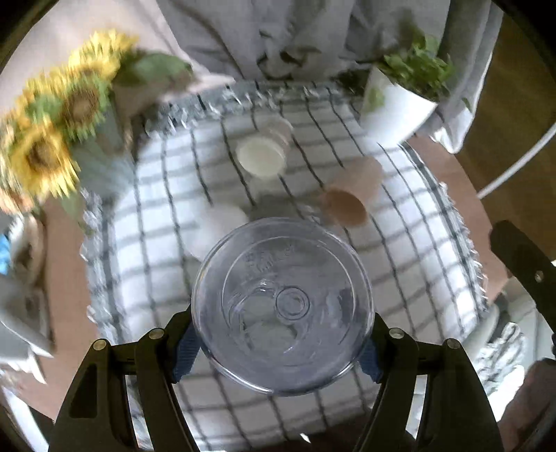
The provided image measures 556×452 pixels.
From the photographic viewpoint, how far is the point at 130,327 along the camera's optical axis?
0.773ft

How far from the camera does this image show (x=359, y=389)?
23.0 centimetres

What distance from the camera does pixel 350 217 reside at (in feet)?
0.973

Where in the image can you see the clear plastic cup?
(282, 308)

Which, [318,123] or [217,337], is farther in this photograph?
[318,123]

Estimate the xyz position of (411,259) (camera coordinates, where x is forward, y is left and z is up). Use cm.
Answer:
(30.0, -22.3, -3.8)

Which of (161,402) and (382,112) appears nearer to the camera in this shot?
(161,402)

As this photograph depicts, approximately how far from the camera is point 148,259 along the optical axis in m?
0.272

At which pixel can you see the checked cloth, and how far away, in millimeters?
(410, 223), 323 millimeters

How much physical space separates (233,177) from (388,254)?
0.273 meters

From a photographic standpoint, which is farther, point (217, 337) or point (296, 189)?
point (296, 189)

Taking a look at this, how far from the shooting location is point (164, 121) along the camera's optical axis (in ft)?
1.103

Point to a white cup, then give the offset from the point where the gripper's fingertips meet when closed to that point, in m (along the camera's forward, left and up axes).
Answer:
[222, 223], offset (0.106, 0.059, 0.050)

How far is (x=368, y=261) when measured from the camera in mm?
295

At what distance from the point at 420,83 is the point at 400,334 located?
434 mm

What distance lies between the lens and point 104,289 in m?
0.248

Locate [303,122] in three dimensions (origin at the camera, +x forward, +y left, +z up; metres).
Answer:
(0.381, -0.056, 0.226)

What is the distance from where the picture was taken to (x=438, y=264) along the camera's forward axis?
11.82 inches

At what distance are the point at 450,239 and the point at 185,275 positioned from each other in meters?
0.475

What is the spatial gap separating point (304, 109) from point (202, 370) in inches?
19.81
